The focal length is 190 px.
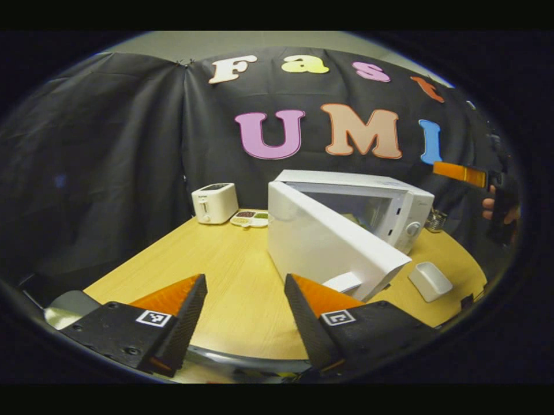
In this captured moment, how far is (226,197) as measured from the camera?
697 mm

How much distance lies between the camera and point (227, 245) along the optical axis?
1.734 feet

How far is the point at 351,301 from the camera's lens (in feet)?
0.323

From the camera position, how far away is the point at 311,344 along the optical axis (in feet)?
0.240

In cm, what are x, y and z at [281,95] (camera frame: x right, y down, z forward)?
(4.4, -53.9, 65.1)

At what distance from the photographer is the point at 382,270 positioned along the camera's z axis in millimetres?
131

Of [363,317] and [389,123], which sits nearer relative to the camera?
[363,317]

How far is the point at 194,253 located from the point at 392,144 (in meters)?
0.907

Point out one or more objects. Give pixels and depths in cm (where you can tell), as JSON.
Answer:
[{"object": "toaster", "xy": [214, 203], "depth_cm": 63.9}, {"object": "wooden table", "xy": [199, 259], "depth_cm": 44.3}, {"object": "microwave oven", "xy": [399, 202], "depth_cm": 39.5}, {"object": "small white dish", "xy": [429, 280]}]

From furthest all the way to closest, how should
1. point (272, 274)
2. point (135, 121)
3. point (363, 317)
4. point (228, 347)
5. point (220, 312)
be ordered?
point (135, 121)
point (272, 274)
point (220, 312)
point (228, 347)
point (363, 317)

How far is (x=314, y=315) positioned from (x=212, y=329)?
0.253 m

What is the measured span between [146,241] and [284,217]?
74.0 cm

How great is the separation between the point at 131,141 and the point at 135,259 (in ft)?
1.784

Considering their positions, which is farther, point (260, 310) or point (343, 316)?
point (260, 310)

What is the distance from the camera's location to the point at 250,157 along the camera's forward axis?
0.772 m

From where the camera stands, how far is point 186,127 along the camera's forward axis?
724 millimetres

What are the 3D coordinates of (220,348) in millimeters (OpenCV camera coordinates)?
(-73, 247, 193)

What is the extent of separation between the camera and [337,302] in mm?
99
